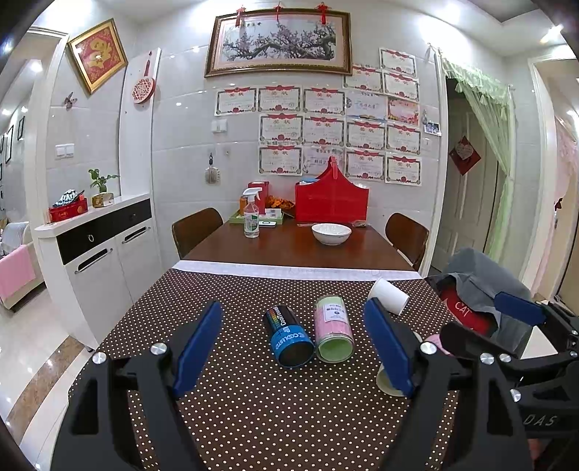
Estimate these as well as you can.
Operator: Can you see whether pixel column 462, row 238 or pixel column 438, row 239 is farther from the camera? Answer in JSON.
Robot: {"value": "pixel column 438, row 239"}
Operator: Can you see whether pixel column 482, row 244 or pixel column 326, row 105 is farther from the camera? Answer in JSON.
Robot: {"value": "pixel column 482, row 244"}
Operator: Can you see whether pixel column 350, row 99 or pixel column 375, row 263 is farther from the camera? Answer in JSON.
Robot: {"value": "pixel column 350, row 99"}
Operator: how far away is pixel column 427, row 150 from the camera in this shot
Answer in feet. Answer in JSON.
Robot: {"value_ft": 4.2}
